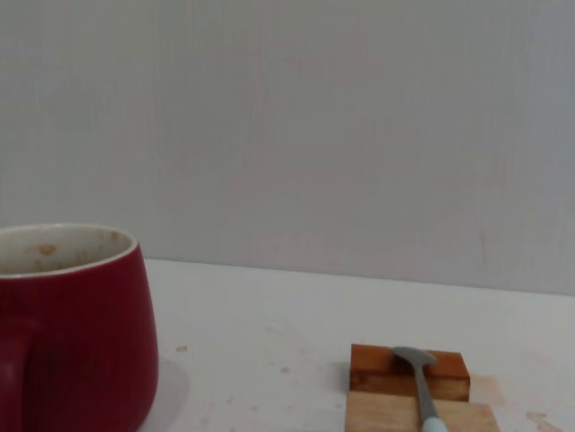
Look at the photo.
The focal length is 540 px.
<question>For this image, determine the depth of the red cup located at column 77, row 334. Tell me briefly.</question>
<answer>It's 8.3 inches away.</answer>
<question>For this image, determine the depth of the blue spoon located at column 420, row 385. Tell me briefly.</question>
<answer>It's 10.9 inches away.</answer>
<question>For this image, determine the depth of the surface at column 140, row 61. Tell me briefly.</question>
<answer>It's 17.2 inches away.</answer>
